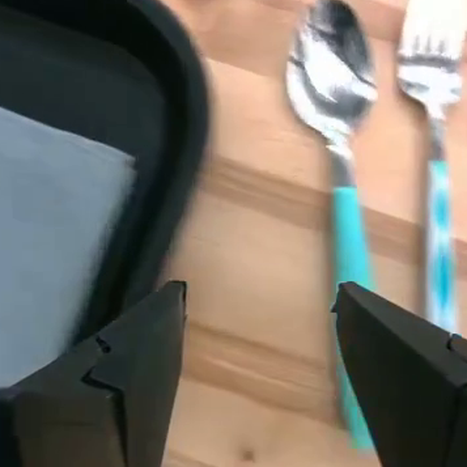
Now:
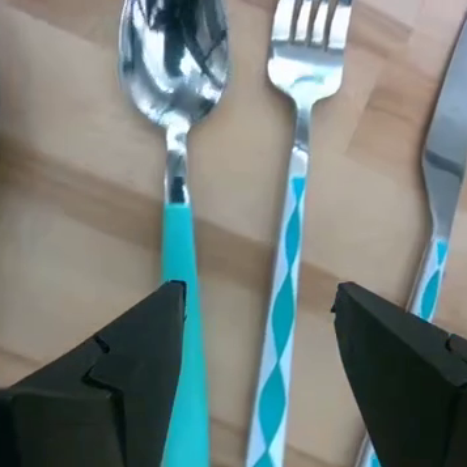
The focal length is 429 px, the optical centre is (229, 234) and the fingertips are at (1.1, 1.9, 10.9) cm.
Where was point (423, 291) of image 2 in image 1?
out of view
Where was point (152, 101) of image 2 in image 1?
[314, 110]
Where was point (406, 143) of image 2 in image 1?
out of view
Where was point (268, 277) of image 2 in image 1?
[422, 253]
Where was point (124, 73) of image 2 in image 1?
[291, 92]
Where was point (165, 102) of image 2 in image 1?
[325, 109]
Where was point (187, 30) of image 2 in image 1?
[340, 49]
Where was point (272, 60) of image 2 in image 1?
[403, 76]
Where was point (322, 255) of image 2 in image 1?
out of view
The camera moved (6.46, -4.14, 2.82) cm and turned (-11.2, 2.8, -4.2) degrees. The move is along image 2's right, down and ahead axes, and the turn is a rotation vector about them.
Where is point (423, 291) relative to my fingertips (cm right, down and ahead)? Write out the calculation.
Match in image 1: out of view, so can't triangulate
Estimated depth ≈ 16.6 cm
Right of the camera = (x − centre x) × depth ÷ focal length = (423 − 229) × 16.6 ÷ 429 = 7.5 cm
Down from the camera = (y − centre y) × depth ÷ focal length = (291 − 234) × 16.6 ÷ 429 = 2.2 cm
Offset = (right, down, depth) − fingertips = (7.5, 2.2, 16.6) − (1.1, 1.9, 10.9) = (6.4, 0.3, 5.7) cm
Between the fingers? no
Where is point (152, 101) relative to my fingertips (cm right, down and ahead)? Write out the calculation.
Match in image 1: (314, 110)
Lens distortion: small
Without the rotation = (314, 110) rotated by (11.2, -2.8, 4.2) degrees = (311, 21)
Parallax in x = 311 − 152 = 159 px
Pixels from centre = 311 − 229 = 82 px
Depth = (focal length × move right − pixels from centre × move ahead) ÷ parallax = (429 × 6.46 − 82 × 2.82) ÷ 159 = (2771.34 − 231.24) ÷ 159 = 2540.1 ÷ 159 = 16.0 cm
Right of the camera = (x − centre x) × depth ÷ focal length = (152 − 229) × 16.0 ÷ 429 = -2.9 cm
Down from the camera = (y − centre y) × depth ÷ focal length = (101 − 234) × 16.0 ÷ 429 = -5.0 cm
Offset = (right, down, depth) − fingertips = (-2.9, -5.0, 16.0) − (1.1, 1.9, 10.9) = (-4.0, -6.9, 5.1) cm
Between the fingers? no
